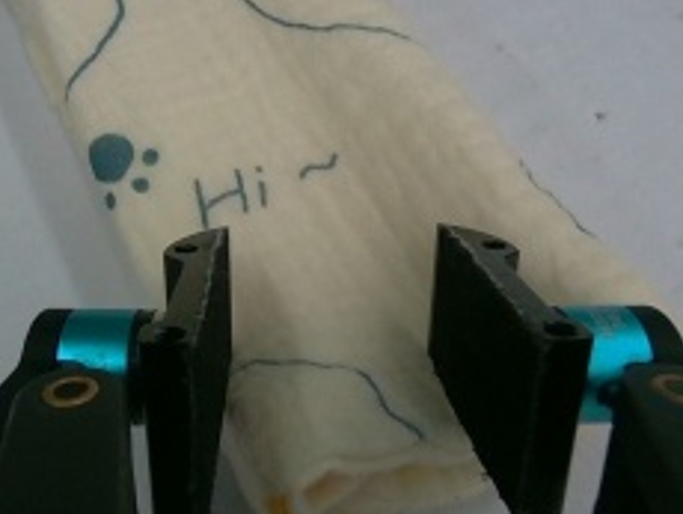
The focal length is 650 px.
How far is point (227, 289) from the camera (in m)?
0.094
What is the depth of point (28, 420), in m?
0.062
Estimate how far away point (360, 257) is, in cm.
10.4
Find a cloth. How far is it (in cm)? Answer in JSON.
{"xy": [265, 114], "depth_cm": 12.2}
